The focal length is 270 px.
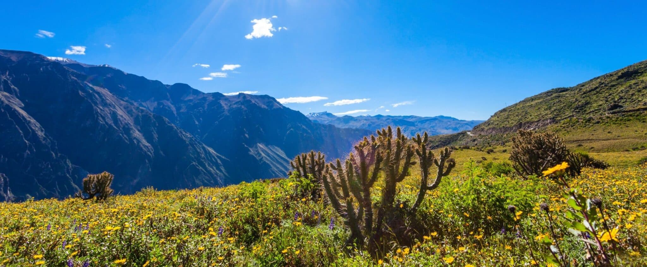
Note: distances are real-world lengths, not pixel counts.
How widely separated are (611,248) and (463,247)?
6.61ft

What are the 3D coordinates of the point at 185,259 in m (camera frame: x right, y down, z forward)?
(-2.36, 2.16, 4.57)

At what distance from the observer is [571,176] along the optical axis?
1388 centimetres

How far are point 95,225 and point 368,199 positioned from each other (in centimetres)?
613

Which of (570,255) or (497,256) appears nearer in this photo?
(570,255)

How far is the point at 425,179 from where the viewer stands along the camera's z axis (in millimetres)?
7371

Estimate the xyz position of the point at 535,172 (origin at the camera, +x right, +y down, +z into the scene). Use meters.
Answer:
(11.70, 2.16, 14.78)

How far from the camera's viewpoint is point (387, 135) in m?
8.58

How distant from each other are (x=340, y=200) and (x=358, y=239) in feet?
5.97

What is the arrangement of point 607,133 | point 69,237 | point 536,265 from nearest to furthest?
point 536,265
point 69,237
point 607,133

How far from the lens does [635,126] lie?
48562 mm

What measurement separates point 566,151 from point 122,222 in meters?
23.0

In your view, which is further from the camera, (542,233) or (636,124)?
(636,124)

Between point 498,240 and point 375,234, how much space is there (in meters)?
2.60

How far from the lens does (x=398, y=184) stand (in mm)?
13469

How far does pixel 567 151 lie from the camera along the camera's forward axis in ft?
52.0

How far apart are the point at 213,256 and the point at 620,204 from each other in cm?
814

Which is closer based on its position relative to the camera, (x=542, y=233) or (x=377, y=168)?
(x=542, y=233)

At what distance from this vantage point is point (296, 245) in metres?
5.56

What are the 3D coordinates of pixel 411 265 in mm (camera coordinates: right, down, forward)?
(1260, 1893, 3826)

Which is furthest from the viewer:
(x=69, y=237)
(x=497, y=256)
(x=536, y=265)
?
(x=69, y=237)

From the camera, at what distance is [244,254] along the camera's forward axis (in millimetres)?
5590

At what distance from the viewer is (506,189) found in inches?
235
